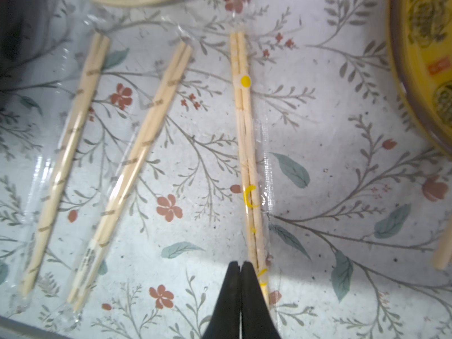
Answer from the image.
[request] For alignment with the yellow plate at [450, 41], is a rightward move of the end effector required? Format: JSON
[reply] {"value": true}
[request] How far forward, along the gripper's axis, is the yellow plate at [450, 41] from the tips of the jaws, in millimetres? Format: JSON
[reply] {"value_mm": 42}
